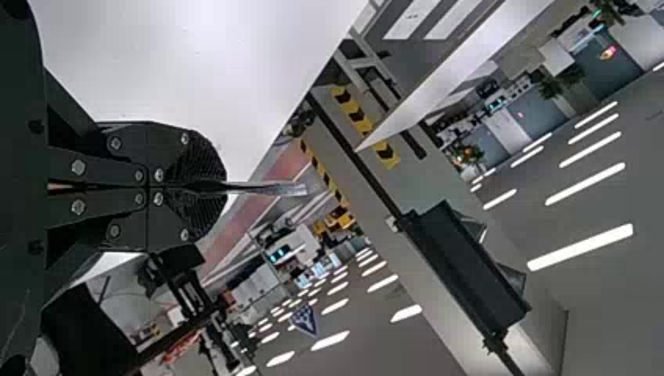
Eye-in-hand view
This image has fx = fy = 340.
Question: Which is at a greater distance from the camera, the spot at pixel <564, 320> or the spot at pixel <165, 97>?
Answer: The spot at pixel <564, 320>.

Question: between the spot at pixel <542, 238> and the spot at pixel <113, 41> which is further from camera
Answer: The spot at pixel <542, 238>.

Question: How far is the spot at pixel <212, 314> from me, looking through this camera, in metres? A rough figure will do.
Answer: Approximately 1.7 meters.

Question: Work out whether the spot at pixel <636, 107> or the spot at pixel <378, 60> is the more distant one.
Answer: The spot at pixel <636, 107>.

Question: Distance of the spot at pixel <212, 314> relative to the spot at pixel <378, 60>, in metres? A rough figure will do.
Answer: Approximately 1.5 meters.

